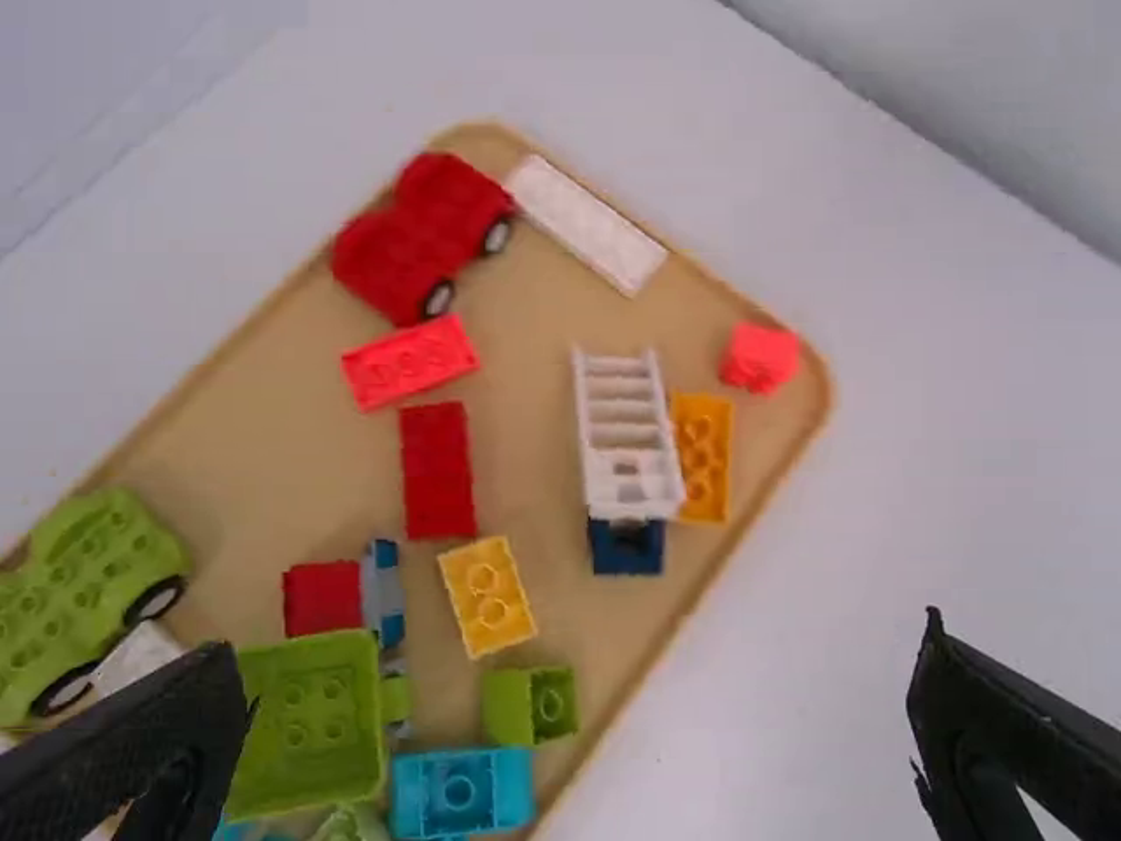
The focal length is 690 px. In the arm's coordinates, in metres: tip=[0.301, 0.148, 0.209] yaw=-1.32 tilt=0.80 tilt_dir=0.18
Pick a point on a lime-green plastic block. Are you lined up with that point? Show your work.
Lime-green plastic block: pixel (528, 701)
Where the gripper would land if lowered vertically: (543, 669)
Offset right in the image ≈ -0.006 m
Offset up in the image ≈ -0.013 m
Image right, in the arm's axes = (cos(yaw), sin(yaw)) = (cos(-1.32), sin(-1.32)) = (0.248, -0.969)
Image up, in the arm's axes = (-sin(yaw), cos(yaw)) = (0.969, 0.248)
Move = offset right × image right + offset up × image up = -0.006 × (0.248, -0.969) + (-0.013) × (0.969, 0.248) = (-0.014, 0.003) m
Goal = tip + move = (0.301, 0.148) + (-0.014, 0.003) = (0.287, 0.151) m
Distance to move = √((-0.014)² + 0.003²) = 0.014 m
Lined up (within 0.02 m)? 0.014 < 0.02, so yes
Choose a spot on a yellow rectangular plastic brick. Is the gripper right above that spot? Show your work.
Yellow rectangular plastic brick: pixel (480, 570)
Where the gripper would land if lowered vertically: (543, 669)
Offset right in the image ≈ -0.028 m
Offset up in the image ≈ 0.043 m
Image right, in the arm's axes = (cos(yaw), sin(yaw)) = (cos(-1.32), sin(-1.32)) = (0.248, -0.969)
Image up, in the arm's axes = (-sin(yaw), cos(yaw)) = (0.969, 0.248)
Move = offset right × image right + offset up × image up = -0.028 × (0.248, -0.969) + 0.043 × (0.969, 0.248) = (0.035, 0.038) m
Goal = tip + move = (0.301, 0.148) + (0.035, 0.038) = (0.336, 0.186) m
Distance to move = √(0.035² + 0.038²) = 0.052 m
Lined up (within 0.02 m)? 0.052 ≥ 0.02, so no
